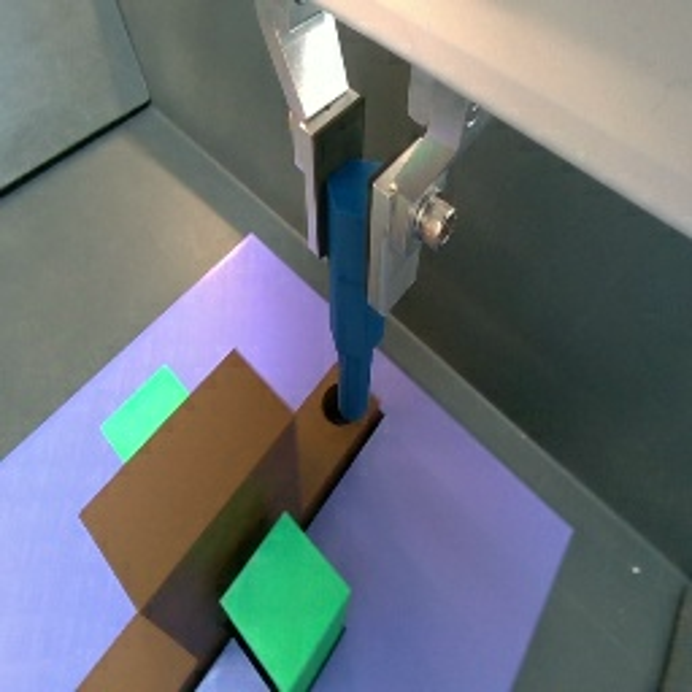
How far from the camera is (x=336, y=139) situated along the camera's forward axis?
0.134m

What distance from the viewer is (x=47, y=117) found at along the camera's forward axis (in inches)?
15.22

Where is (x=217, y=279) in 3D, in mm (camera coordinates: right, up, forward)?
(-76, 31, 266)

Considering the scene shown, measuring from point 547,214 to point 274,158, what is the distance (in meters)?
0.213

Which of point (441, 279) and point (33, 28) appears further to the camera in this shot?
point (33, 28)

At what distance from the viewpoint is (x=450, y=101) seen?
10.1 cm

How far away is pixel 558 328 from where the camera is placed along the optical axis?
25.2cm

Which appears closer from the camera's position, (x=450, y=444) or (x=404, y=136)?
(x=450, y=444)

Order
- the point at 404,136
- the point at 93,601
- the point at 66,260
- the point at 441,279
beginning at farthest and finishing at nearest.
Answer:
1. the point at 66,260
2. the point at 441,279
3. the point at 404,136
4. the point at 93,601

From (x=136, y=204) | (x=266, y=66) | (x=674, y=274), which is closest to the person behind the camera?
(x=674, y=274)

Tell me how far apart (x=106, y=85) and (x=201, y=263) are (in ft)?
0.653

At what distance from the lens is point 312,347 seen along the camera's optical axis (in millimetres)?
247

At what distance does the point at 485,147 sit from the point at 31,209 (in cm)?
37.3

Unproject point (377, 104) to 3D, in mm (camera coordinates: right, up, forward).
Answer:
(25, 118, 273)

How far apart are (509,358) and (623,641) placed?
0.441 ft

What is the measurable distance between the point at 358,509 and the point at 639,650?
0.173 metres

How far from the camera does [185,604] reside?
0.129m

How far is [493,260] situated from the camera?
0.868 feet

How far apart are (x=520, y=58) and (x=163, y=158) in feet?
1.323

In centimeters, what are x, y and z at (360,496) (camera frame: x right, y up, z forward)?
(1.1, -5.6, 20.8)

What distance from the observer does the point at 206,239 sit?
35.8cm

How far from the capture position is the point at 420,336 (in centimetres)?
31.8

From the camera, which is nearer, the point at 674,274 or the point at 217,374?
the point at 217,374
